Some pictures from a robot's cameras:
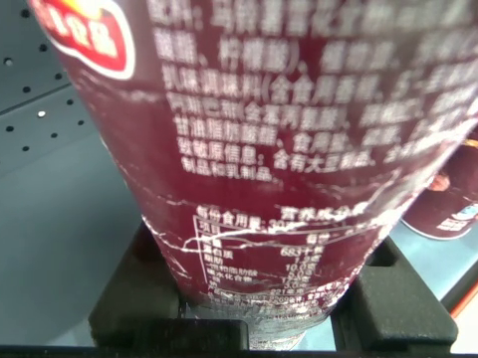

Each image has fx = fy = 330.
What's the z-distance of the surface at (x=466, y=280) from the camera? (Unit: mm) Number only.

246

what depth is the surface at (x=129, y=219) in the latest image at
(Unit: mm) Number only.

246

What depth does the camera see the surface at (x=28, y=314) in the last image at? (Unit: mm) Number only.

201

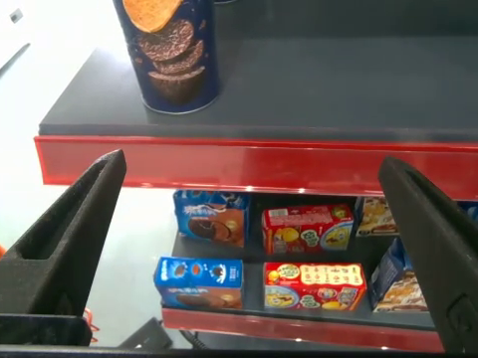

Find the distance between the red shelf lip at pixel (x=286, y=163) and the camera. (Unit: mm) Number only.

238

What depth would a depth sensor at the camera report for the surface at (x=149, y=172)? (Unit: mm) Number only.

253

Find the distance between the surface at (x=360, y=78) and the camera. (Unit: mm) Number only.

267

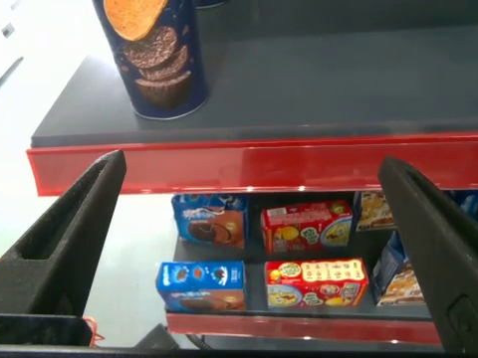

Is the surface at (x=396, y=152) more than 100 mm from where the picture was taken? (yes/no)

yes

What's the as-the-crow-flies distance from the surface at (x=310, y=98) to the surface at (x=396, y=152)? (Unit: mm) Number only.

72

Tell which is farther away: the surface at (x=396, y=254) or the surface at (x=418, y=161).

surface at (x=396, y=254)

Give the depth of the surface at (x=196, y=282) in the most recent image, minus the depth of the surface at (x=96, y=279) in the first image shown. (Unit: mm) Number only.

272

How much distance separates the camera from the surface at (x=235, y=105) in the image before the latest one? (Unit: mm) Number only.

252

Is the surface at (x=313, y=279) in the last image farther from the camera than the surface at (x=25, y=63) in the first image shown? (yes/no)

yes

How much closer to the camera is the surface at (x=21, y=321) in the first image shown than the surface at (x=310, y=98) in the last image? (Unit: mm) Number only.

52

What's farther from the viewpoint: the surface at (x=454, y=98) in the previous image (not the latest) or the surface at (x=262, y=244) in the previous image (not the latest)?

surface at (x=262, y=244) in the previous image (not the latest)

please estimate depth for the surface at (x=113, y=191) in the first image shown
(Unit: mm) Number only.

259

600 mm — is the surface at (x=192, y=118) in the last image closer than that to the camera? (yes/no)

yes

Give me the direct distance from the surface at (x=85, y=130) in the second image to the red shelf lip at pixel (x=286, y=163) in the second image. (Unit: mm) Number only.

156

